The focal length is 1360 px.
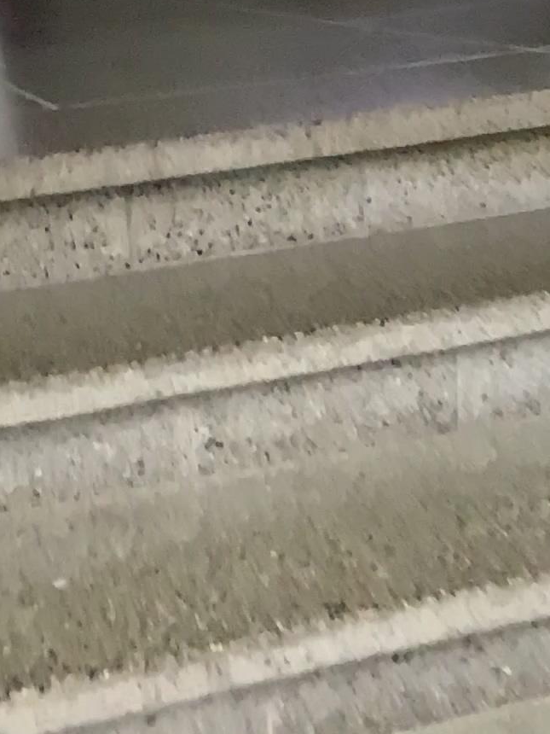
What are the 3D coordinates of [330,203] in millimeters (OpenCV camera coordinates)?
(72, -211, 1755)

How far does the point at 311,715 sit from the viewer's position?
1279 mm

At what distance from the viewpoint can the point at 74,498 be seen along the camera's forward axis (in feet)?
4.80

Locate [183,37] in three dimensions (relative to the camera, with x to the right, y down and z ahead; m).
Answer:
(-0.17, -0.63, 2.58)

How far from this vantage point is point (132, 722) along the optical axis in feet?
4.02

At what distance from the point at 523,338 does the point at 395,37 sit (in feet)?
3.22

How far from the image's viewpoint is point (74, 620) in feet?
4.12

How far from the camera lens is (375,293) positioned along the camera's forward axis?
1.61m

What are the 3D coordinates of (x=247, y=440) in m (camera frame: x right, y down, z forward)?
(-0.03, 0.08, 1.49)

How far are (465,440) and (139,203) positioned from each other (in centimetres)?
51

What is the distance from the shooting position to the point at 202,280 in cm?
165

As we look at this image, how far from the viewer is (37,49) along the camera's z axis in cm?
265

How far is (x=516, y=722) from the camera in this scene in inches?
52.0

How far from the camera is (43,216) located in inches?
65.6
